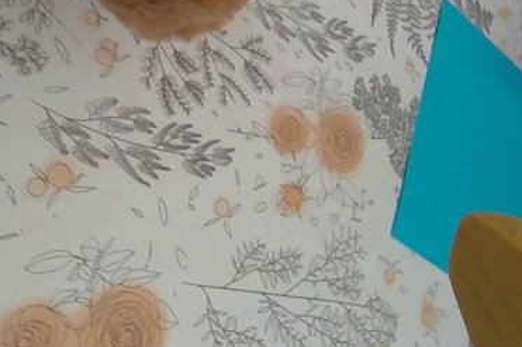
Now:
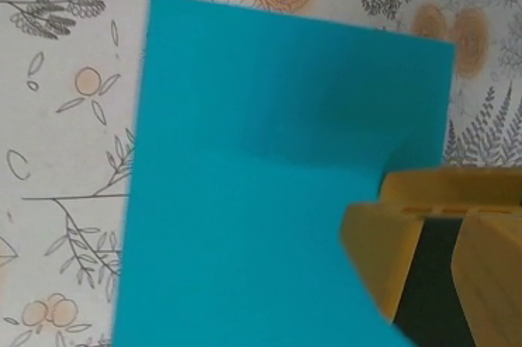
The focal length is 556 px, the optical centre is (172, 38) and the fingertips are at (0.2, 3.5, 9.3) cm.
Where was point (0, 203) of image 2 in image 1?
[170, 283]
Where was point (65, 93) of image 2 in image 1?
[209, 214]
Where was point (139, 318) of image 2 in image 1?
out of view
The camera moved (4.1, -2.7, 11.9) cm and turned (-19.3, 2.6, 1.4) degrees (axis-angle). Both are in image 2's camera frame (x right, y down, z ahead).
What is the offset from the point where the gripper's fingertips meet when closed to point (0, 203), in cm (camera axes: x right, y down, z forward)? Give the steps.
Match in image 1: (170, 283)
Lens distortion: small
Without the rotation = (170, 283) rotated by (19.3, -2.6, -1.4) degrees = (149, 82)
Parallax in x = 149 - 0 = 149 px
Pixels from centre = 149 - 172 = -23 px
Depth = (focal length · move right - pixels from centre · move ahead) / parallax = (556 · 4.1 - (-23) · 11.9) / 149 = (2279.6 - (-273.7)) / 149 = 2553.3 / 149 = 17.1 cm
Right of the camera = (x - centre x) · depth / focal length = (0 - 172) · 17.1 / 556 = -5.3 cm
Down from the camera = (y - centre y) · depth / focal length = (203 - 38) · 17.1 / 556 = 5.1 cm
From the fingertips = (right, down, depth) - fingertips = (-5.3, 5.1, 17.1) - (0.2, 3.5, 9.3) = (-5.5, 1.6, 7.8) cm
Is that point where the fingertips would close? no
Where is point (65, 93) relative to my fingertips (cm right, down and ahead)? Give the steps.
Match in image 1: (209, 214)
Lens distortion: small
Without the rotation = (209, 214) rotated by (19.3, -2.6, -1.4) degrees = (184, 20)
Parallax in x = 184 - 65 = 119 px
Pixels from centre = 184 - 172 = 12 px
Depth = (focal length · move right - pixels from centre · move ahead) / parallax = (556 · 4.1 - 12 · 11.9) / 119 = (2279.6 - 142.8) / 119 = 2136.8 / 119 = 18.0 cm
Right of the camera = (x - centre x) · depth / focal length = (65 - 172) · 18.0 / 556 = -3.5 cm
Down from the camera = (y - centre y) · depth / focal length = (93 - 38) · 18.0 / 556 = 1.8 cm
From the fingertips = (right, down, depth) - fingertips = (-3.5, 1.8, 18.0) - (0.2, 3.5, 9.3) = (-3.7, -1.7, 8.7) cm
Is that point where the fingertips would close? no
